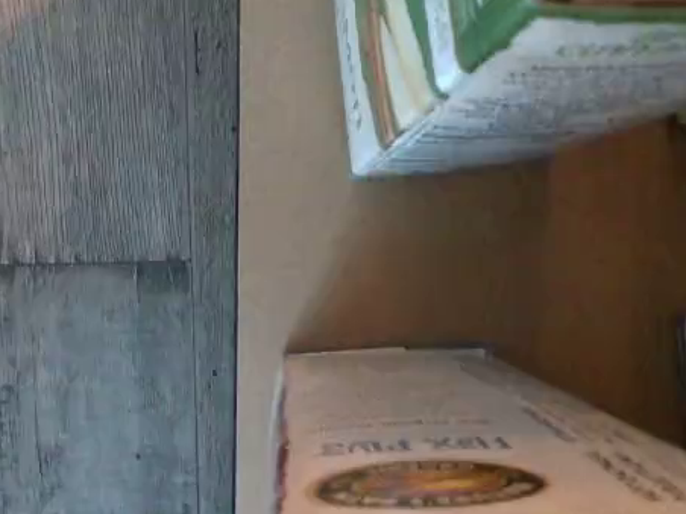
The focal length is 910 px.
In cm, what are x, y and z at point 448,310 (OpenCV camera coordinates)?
(3.4, 1.7, 29.9)

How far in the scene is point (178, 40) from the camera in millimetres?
375

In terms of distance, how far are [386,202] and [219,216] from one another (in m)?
0.100

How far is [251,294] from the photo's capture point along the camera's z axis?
0.976ft

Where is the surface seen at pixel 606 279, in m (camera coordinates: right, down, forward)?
(0.085, 0.008, 0.302)

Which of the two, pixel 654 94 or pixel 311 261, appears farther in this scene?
pixel 311 261

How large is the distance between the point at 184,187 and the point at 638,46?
0.921 ft

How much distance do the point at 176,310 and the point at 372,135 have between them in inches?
6.78

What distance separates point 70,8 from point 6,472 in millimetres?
191

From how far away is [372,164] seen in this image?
0.255 meters

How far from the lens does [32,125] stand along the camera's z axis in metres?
0.371

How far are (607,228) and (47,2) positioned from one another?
23.6 centimetres

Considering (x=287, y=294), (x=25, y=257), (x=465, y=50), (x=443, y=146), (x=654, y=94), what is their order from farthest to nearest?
(x=25, y=257), (x=287, y=294), (x=443, y=146), (x=654, y=94), (x=465, y=50)

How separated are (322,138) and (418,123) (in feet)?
0.408

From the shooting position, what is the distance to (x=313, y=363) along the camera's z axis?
0.898ft

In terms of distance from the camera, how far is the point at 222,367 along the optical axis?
37.4 centimetres

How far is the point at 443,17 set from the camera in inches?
5.20

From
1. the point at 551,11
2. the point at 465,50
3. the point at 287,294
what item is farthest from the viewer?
the point at 287,294

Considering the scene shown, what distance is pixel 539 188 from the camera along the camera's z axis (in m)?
0.301

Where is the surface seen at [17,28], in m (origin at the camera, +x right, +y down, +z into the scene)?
(-0.132, -0.093, 0.372)

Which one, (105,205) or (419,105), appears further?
(105,205)

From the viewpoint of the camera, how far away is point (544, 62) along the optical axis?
11.9 centimetres
